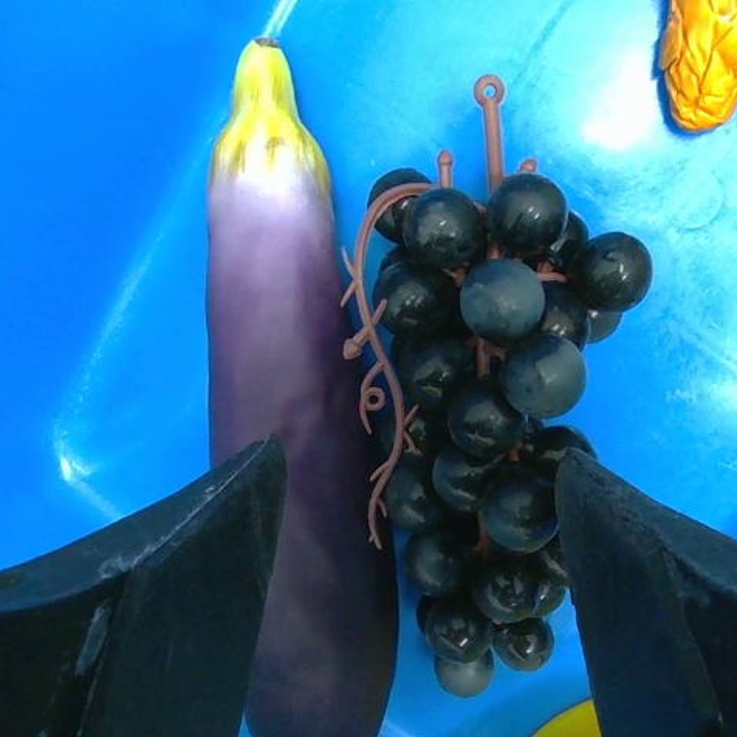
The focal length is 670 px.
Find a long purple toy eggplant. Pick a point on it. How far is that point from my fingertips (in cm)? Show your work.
Where the fingertips would meet: at (417, 462), depth ≈ 14.9 cm
Long purple toy eggplant: at (285, 387), depth ≈ 16.3 cm
Forward = object depth − fingertip depth = 16.3 − 14.9 = 1.4 cm
Right of the fingertips ≈ -3.2 cm
Down from the fingertips ≈ -1.6 cm
Total distance = √(forward² + right² + down²) = √(1.4² + (-3.2)² + (-1.6)²) = 3.8 cm
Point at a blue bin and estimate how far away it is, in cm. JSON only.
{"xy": [2, 124], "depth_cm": 13.7}
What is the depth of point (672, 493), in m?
0.19
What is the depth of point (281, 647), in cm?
16.8
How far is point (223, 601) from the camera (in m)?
0.11
